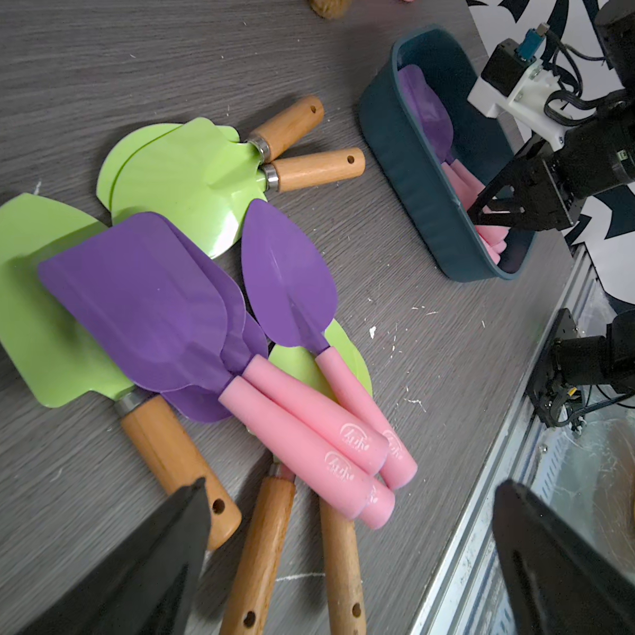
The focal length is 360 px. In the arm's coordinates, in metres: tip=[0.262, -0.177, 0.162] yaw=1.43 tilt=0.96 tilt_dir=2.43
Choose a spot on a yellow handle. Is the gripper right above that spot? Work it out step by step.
Yellow handle: at (171, 455)
Spot straight below the gripper: (207, 464)
Error right in the picture ≈ -0.018 m
Error up in the picture ≈ 0.006 m
Picture right, in the arm's axes = (cos(yaw), sin(yaw)) = (cos(1.43), sin(1.43)) = (0.140, 0.990)
Picture up, in the arm's axes = (-sin(yaw), cos(yaw)) = (-0.990, 0.140)
Move = error right * picture right + error up * picture up = -0.018 * (0.140, 0.990) + 0.006 * (-0.990, 0.140) = (-0.008, -0.017) m
Target = tip + move = (0.262, -0.177) + (-0.008, -0.017) = (0.254, -0.194) m
Distance to move = sqrt((-0.008)^2 + (-0.017)^2) = 0.019 m
Lined up (within 0.02 m)? 0.019 < 0.02, so yes
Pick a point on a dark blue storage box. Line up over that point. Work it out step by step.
Dark blue storage box: at (393, 133)
Spot straight below the gripper: (207, 464)
Error right in the picture ≈ 0.135 m
Error up in the picture ≈ 0.253 m
Picture right, in the arm's axes = (cos(yaw), sin(yaw)) = (cos(1.43), sin(1.43)) = (0.140, 0.990)
Picture up, in the arm's axes = (-sin(yaw), cos(yaw)) = (-0.990, 0.140)
Move = error right * picture right + error up * picture up = 0.135 * (0.140, 0.990) + 0.253 * (-0.990, 0.140) = (-0.232, 0.169) m
Target = tip + move = (0.262, -0.177) + (-0.232, 0.169) = (0.030, -0.008) m
Distance to move = sqrt((-0.232)^2 + 0.169^2) = 0.287 m
Lined up already (within 0.02 m)? 0.287 >= 0.02, so no
